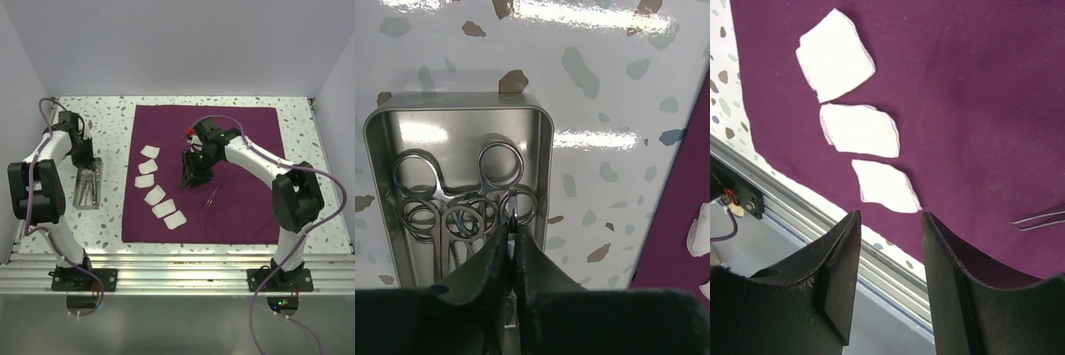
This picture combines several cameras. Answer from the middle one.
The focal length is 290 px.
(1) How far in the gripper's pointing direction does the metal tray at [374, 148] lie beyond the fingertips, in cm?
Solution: 3.5 centimeters
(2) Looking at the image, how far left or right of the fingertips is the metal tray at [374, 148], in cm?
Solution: left 7.5 centimeters
